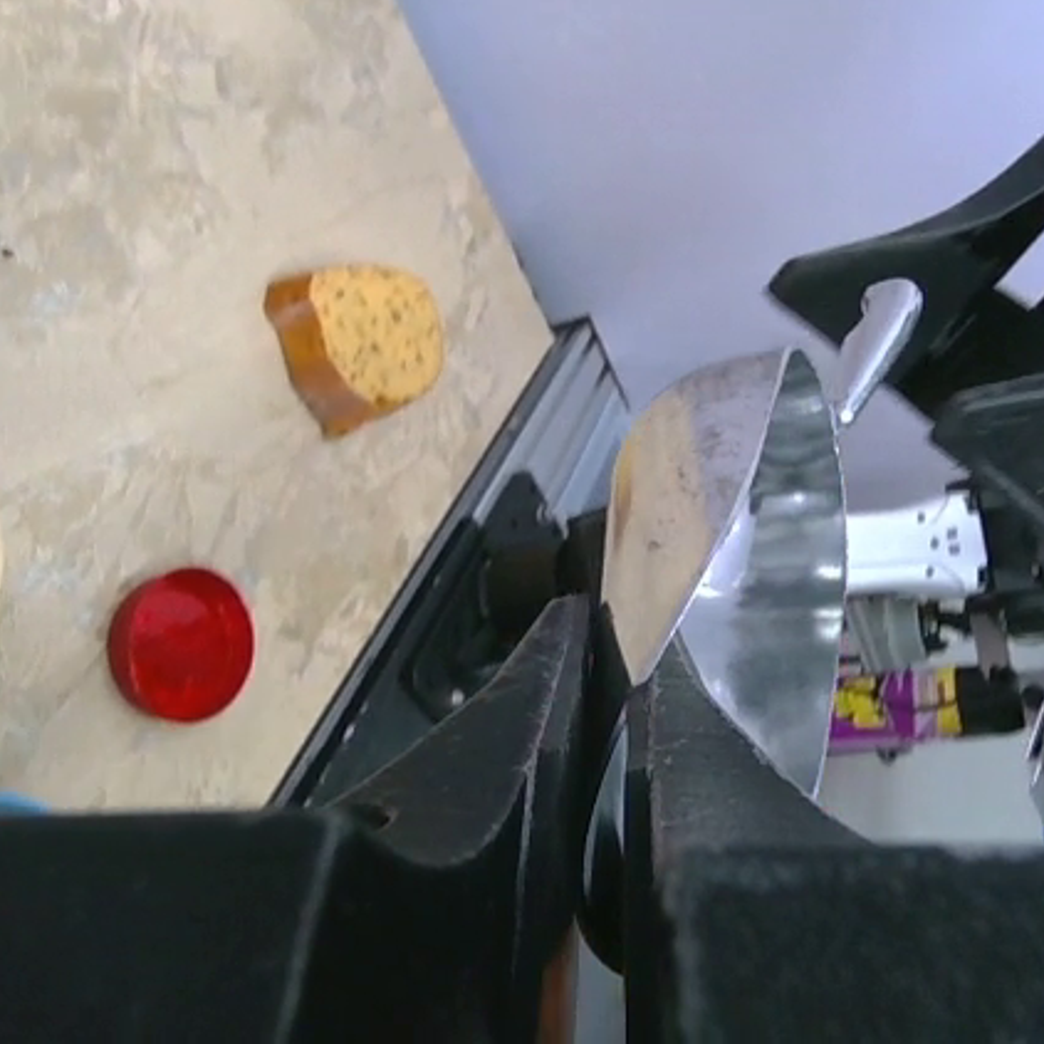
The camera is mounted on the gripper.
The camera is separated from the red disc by 40.8 cm.
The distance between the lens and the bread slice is 52.1 cm.
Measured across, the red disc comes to 6.1 cm.
